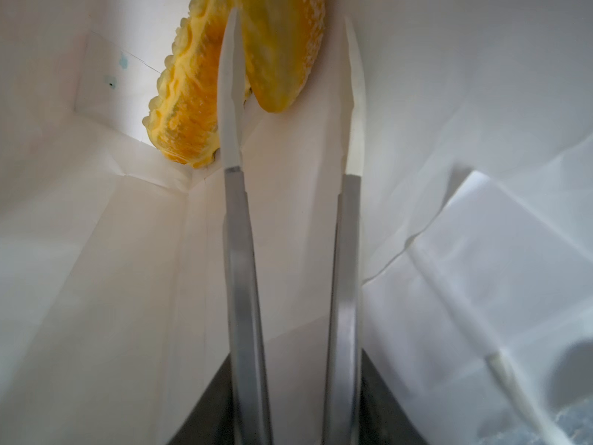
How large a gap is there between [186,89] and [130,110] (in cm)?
9.4

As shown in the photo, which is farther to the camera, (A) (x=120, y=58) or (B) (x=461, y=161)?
(A) (x=120, y=58)

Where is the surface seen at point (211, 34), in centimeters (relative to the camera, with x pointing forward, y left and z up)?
(15.4, 5.3, 11.0)

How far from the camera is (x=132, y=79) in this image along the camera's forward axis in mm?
198

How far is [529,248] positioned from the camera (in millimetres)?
67

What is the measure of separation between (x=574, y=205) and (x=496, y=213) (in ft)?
0.050

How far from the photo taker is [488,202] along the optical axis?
2.76 inches

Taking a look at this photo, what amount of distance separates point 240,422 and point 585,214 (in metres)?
0.097

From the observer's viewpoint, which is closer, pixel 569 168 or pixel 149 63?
pixel 569 168

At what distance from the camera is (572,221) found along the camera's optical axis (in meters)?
0.063

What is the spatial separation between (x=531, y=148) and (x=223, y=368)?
0.102 m

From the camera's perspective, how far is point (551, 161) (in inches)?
2.48

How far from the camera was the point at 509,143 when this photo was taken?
0.222 ft

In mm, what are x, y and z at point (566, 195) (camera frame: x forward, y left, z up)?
(63, -66, 6)

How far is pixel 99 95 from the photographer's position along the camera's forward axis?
198 millimetres

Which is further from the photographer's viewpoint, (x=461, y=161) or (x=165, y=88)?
(x=165, y=88)

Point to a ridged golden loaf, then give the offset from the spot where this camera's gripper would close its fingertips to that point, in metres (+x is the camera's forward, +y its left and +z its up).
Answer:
(188,107), offset (0.088, 0.077, 0.129)

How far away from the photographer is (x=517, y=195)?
67mm
